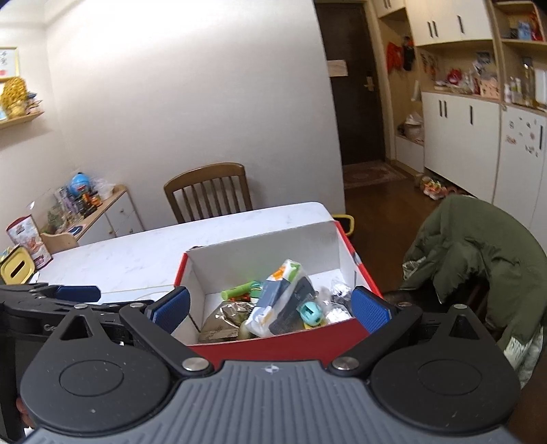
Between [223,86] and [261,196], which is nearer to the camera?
[223,86]

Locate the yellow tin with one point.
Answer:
[15, 269]

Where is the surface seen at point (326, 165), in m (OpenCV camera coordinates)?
(0.319, -0.365, 1.433)

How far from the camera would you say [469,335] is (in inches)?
2.46

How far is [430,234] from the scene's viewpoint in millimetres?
674

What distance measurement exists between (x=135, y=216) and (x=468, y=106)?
8.243ft

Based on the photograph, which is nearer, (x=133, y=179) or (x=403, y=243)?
(x=133, y=179)

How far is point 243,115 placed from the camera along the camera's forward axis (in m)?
1.264

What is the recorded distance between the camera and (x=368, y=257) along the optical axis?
1.616 m

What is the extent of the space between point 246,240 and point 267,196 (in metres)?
1.075

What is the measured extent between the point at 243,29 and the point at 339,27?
2002 mm

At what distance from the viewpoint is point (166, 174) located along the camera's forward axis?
4.494ft

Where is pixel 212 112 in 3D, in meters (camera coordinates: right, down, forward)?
(-0.315, -0.612, 1.237)

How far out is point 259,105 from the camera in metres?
1.243

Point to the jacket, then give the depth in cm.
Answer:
(478, 245), 49.6 cm

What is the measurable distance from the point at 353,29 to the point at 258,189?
8.137 feet

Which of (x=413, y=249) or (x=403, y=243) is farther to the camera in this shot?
(x=403, y=243)

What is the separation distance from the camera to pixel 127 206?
53.32 inches

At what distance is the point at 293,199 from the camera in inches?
59.83
